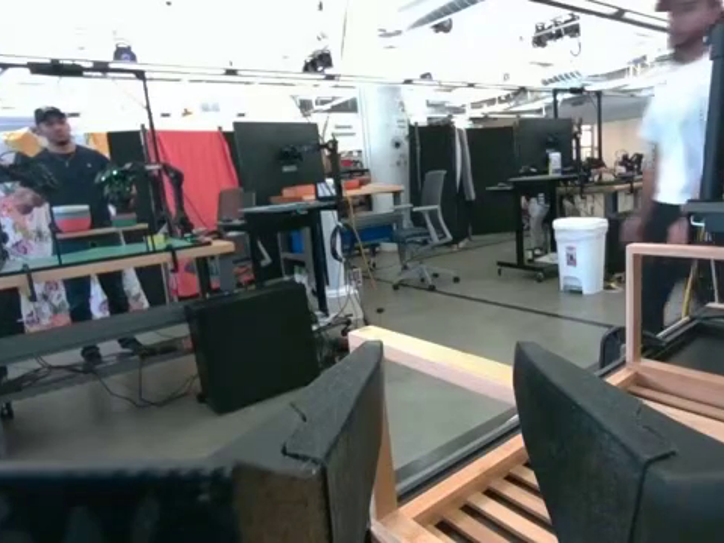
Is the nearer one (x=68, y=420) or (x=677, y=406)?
(x=677, y=406)

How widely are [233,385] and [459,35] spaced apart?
164.99 inches

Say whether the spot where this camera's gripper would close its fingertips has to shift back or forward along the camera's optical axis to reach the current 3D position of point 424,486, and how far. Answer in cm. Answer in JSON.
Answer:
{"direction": "forward", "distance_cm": 31.9}

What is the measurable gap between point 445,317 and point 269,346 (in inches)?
56.62

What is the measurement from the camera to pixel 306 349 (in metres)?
2.832

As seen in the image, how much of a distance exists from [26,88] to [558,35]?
4.603 meters

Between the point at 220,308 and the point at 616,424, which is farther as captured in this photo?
the point at 220,308

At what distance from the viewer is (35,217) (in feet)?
7.897

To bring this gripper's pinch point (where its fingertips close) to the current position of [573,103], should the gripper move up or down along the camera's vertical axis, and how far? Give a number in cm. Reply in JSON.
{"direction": "up", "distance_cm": 178.6}

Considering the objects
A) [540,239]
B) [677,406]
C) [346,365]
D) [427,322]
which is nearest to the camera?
[346,365]

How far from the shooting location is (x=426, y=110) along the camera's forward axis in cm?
516.8

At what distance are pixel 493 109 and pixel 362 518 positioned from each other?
561.0 cm

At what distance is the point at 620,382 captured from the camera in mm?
536

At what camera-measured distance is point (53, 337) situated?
7.495 ft

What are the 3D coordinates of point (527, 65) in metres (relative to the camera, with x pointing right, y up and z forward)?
(1.738, 2.163, 4.997)

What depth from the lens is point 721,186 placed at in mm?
1000

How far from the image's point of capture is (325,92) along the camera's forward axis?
4.871m

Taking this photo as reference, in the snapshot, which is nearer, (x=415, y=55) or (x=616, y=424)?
(x=616, y=424)

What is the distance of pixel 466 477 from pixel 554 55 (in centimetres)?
547.1

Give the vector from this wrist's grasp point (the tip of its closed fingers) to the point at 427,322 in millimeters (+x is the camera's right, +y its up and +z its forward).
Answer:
(464, -349, 3428)

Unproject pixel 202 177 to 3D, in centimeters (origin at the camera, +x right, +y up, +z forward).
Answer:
(-91.5, 54.6, 292.8)

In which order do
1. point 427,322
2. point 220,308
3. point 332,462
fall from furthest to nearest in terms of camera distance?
point 427,322 → point 220,308 → point 332,462

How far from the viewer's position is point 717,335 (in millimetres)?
650

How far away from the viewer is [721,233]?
1008 millimetres

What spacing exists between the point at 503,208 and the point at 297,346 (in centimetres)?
300.8

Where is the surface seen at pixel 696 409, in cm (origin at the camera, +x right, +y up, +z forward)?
(34.9, -14.4, 47.5)

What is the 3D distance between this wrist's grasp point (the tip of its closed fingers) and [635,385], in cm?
53.6
